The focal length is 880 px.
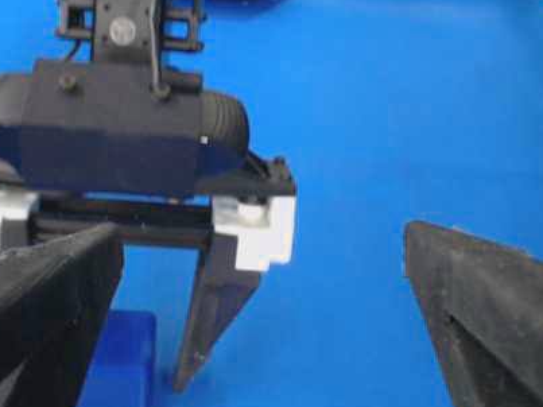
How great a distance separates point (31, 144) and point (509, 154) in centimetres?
40.6

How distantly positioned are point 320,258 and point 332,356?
0.236ft

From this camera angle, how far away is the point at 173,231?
13.60 inches

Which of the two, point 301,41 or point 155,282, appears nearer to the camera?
point 155,282

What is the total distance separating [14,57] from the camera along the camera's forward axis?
62.3cm

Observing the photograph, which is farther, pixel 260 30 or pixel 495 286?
pixel 260 30

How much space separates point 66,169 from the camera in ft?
0.956

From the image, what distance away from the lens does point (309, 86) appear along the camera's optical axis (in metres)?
0.640

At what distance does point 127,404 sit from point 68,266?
29.1 centimetres

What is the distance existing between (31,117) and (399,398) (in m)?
0.259

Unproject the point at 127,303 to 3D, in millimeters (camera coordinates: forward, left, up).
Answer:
(474, 78, -54)

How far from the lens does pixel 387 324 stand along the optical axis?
490mm

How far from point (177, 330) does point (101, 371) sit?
0.083 meters

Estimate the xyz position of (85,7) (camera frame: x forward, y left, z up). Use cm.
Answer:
(32.9, 7.0, 7.4)

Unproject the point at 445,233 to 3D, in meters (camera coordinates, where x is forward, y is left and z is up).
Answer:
(0.139, -0.028, -0.005)

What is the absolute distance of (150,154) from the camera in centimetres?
29.0

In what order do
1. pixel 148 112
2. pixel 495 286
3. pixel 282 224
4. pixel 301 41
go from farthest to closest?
pixel 301 41, pixel 282 224, pixel 148 112, pixel 495 286

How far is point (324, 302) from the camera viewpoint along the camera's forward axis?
0.495 metres

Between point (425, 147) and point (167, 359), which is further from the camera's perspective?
point (425, 147)

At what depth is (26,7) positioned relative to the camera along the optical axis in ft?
2.203

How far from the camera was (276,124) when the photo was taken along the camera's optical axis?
1.989ft

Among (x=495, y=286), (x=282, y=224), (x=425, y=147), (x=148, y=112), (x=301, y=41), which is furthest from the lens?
(x=301, y=41)

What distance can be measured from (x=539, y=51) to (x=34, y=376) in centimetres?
64.5
